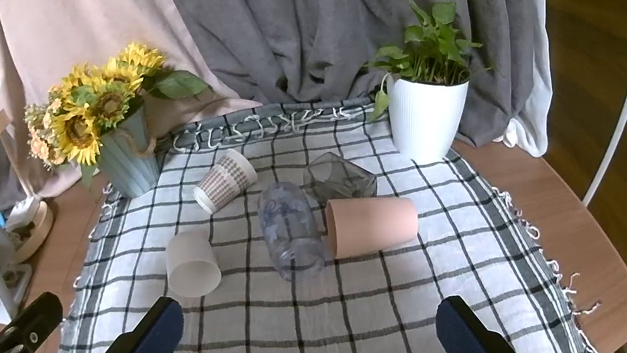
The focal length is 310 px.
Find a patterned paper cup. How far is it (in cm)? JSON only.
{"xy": [233, 174], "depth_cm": 46.9}
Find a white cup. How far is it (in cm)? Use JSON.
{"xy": [193, 274], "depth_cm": 35.6}
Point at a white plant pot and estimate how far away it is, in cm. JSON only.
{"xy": [423, 113], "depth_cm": 44.5}
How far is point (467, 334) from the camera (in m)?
0.082
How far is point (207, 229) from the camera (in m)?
0.462
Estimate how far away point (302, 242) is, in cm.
36.2
